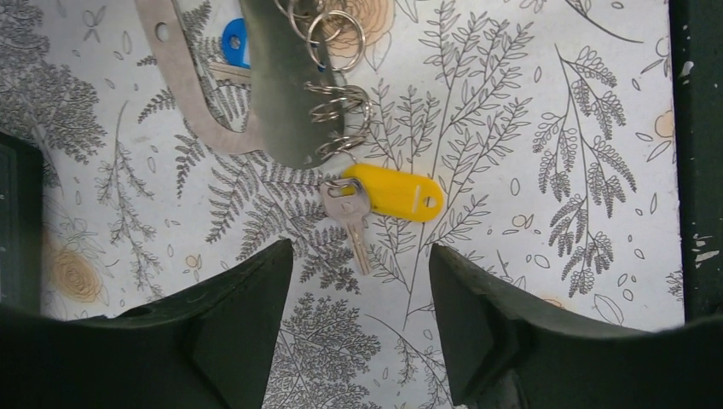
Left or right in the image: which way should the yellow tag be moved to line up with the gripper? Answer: left
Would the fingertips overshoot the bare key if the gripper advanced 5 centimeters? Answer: yes
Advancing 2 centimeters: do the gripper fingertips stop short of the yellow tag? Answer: yes
